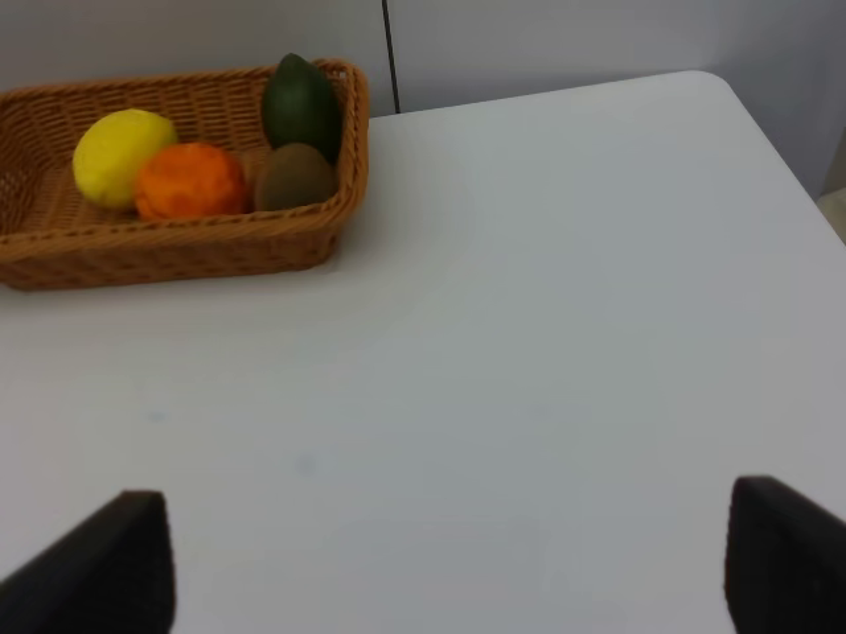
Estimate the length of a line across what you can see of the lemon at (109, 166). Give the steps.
Real span ≈ 7.8 cm
Endpoints: (87, 199), (148, 113)
Span in the image = √((148 - 87)² + (199 - 113)²) = 105 px
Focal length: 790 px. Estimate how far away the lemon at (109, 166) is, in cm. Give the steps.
Distance from the camera = focal length × real span / span in the image = 790 × 7.8 / 105 = 58.7 cm
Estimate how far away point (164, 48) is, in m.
0.679
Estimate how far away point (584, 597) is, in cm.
37.5
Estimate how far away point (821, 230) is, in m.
0.541
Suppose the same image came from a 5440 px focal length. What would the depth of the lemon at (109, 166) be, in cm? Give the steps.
Distance from the camera = focal length × real span / span in the image = 5440 × 7.8 / 105 = 404.1 cm
